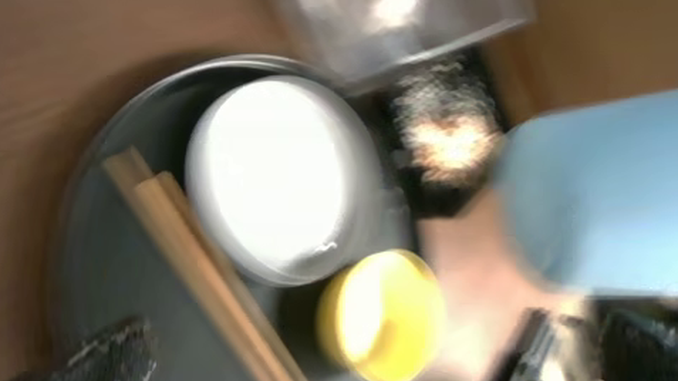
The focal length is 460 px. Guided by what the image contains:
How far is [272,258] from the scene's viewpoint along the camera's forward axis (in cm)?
41.5

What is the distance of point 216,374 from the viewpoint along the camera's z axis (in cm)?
37.0

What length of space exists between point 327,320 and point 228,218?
0.13 meters

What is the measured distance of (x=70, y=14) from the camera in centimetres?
35.0

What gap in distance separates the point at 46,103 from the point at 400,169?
0.34 m

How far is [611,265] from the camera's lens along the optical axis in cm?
13.3

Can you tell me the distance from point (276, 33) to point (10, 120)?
242 millimetres

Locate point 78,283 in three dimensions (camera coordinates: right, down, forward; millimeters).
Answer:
(-170, 61, 319)

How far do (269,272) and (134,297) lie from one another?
107 millimetres

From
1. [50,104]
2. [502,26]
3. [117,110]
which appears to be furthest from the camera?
[502,26]

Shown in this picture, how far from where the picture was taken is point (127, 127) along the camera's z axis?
352 mm

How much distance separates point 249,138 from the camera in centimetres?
42.0

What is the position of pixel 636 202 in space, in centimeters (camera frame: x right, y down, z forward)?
(8.5, 0.4, 12.5)

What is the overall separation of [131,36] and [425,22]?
1.336 ft

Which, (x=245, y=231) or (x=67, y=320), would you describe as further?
(x=245, y=231)

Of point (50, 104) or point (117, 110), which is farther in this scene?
point (117, 110)

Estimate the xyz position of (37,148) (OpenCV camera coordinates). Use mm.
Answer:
(-200, -28, 323)

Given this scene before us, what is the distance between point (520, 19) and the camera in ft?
2.09

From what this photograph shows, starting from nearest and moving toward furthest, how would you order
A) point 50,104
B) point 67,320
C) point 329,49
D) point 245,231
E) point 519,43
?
1. point 67,320
2. point 50,104
3. point 245,231
4. point 329,49
5. point 519,43

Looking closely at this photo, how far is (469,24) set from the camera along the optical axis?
0.70 meters

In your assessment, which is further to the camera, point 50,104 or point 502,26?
point 502,26

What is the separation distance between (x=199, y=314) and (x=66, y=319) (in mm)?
92

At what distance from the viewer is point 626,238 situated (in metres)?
0.13
